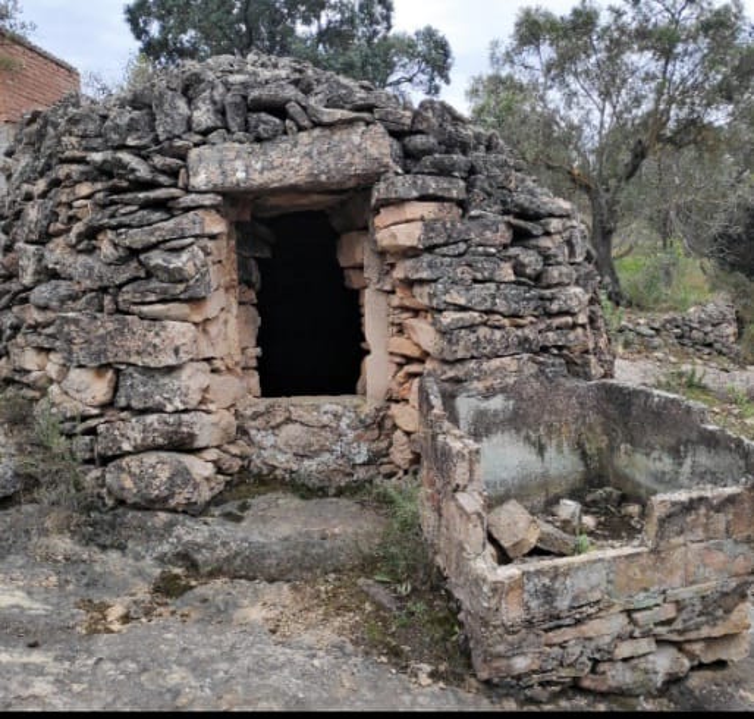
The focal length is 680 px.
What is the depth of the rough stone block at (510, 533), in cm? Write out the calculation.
Edges: (495, 507), (532, 550)
Actual size ≈ 31.0 cm
Apparent size = √((532 - 495)² + (550 - 507)²) = 57 px
Depth = focal length × actual size / apparent size = 680 × 31.0 / 57 = 369.8 cm
